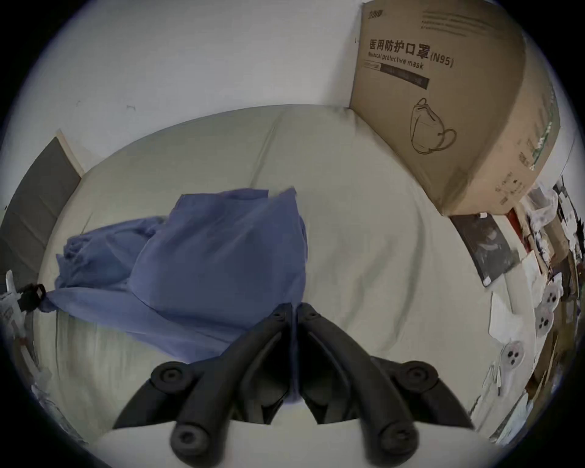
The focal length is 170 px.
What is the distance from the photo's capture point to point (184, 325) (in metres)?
0.154

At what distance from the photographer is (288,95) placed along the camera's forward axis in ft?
1.746

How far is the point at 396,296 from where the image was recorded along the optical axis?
181 millimetres

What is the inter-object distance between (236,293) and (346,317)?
123 mm

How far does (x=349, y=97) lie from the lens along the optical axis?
54.7 centimetres

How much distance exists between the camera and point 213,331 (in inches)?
6.01

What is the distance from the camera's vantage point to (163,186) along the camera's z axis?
287 mm

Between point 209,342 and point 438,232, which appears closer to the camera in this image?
point 209,342

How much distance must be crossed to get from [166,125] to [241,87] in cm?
35.6

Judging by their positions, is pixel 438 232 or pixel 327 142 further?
pixel 327 142

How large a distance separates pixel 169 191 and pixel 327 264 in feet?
1.041

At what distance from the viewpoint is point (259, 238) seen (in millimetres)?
208

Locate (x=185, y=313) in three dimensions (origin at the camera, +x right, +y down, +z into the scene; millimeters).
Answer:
(-122, 91, 160)

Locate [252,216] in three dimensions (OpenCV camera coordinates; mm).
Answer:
(-53, -24, 227)

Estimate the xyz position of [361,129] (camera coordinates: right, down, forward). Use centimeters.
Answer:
(21.0, -32.0, 43.7)

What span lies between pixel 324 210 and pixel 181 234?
20.9 centimetres

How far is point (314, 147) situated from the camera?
353 mm

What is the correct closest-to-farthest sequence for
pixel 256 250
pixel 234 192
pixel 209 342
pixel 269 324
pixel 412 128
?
1. pixel 269 324
2. pixel 209 342
3. pixel 256 250
4. pixel 234 192
5. pixel 412 128

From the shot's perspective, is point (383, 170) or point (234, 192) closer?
point (234, 192)

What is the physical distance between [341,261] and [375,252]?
5.2 centimetres

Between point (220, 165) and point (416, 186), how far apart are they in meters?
0.411

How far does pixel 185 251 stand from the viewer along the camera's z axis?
198 millimetres

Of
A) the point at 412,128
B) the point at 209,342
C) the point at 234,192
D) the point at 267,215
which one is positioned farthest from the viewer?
the point at 412,128
